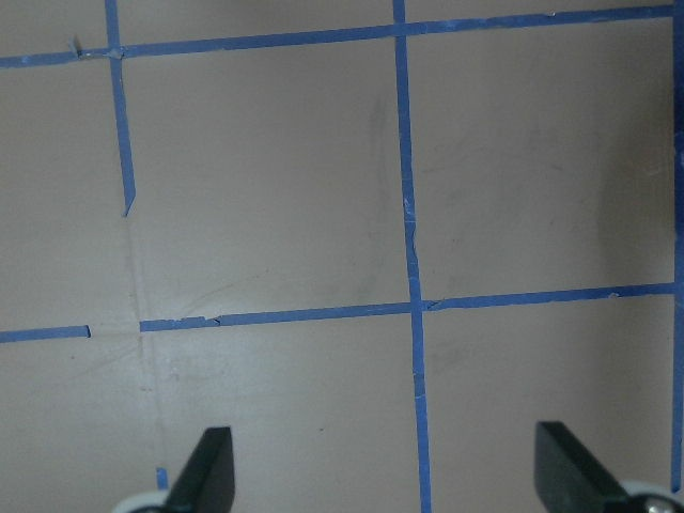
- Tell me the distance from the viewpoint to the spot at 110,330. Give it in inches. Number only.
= 17.6
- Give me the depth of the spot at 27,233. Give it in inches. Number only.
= 17.2
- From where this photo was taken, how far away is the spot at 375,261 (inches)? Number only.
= 17.3
